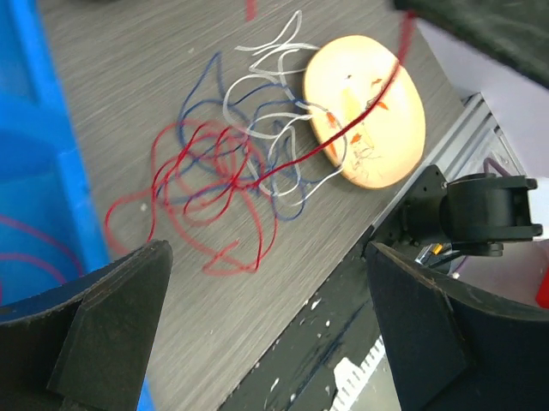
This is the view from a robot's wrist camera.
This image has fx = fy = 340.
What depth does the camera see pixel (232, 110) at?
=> 364 mm.
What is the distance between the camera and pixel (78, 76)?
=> It's about 295 mm away.
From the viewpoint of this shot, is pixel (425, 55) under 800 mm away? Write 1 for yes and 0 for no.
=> 1
